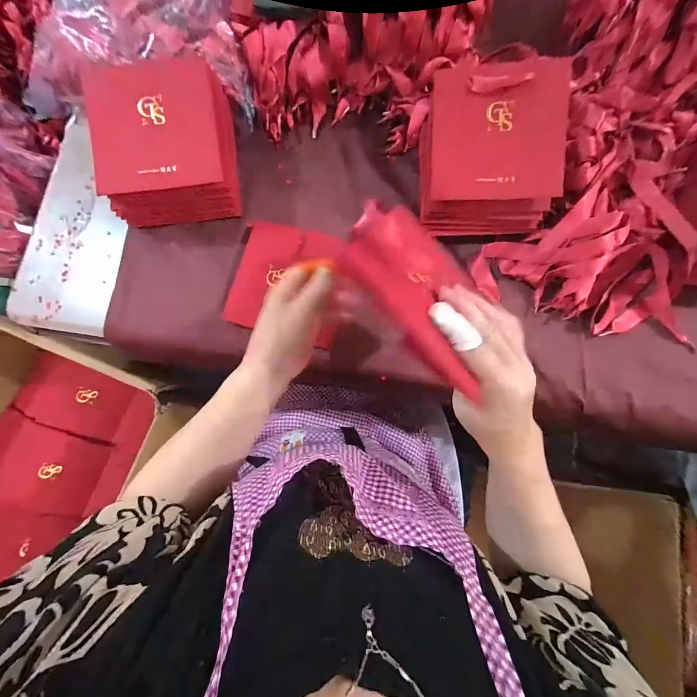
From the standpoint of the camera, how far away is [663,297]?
0.390 m

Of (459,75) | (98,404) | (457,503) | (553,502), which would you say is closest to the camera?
(553,502)

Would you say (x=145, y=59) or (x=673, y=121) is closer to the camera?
(x=145, y=59)

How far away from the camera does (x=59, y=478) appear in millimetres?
607

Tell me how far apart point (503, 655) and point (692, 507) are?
2.698 feet

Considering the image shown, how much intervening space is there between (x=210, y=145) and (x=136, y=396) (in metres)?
0.512

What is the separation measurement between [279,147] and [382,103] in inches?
6.20

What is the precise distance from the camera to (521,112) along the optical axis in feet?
1.144

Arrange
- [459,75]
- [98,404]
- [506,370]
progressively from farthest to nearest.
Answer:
1. [98,404]
2. [459,75]
3. [506,370]

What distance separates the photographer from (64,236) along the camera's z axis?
0.425m

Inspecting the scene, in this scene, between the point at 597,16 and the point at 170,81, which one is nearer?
the point at 170,81

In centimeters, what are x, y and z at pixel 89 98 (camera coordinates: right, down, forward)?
(-28.7, -27.8, 35.5)

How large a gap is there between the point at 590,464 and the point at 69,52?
5.105 feet

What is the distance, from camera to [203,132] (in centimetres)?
35.7

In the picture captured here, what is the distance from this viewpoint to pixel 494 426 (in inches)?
9.83

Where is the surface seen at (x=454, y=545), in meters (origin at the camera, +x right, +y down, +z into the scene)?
(0.087, 0.161, 0.262)

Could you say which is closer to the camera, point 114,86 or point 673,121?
point 114,86

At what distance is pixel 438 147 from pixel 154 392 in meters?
0.518

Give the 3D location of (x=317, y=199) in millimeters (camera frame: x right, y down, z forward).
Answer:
(-42, -201, 431)

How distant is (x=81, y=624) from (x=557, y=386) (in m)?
0.452

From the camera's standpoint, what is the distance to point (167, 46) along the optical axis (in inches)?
14.84

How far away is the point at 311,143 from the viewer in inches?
17.59

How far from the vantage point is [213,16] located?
1.280 feet
